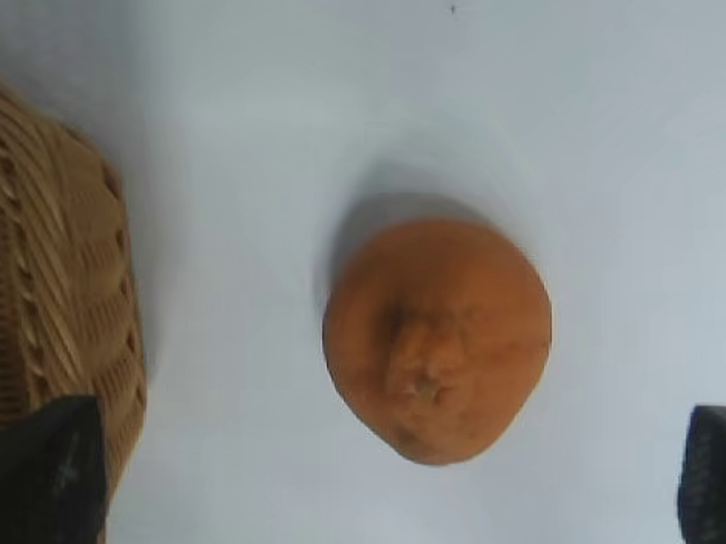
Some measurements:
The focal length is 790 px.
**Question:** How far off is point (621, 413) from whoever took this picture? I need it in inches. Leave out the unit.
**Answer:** 11.8

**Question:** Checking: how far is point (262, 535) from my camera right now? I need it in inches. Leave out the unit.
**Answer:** 13.3

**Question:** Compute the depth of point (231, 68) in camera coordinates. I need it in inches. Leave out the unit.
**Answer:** 11.9

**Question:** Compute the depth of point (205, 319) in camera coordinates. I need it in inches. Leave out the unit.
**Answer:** 12.8

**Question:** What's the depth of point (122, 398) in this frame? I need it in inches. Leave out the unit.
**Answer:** 10.9

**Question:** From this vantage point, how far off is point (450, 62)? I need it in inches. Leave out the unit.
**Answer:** 11.3

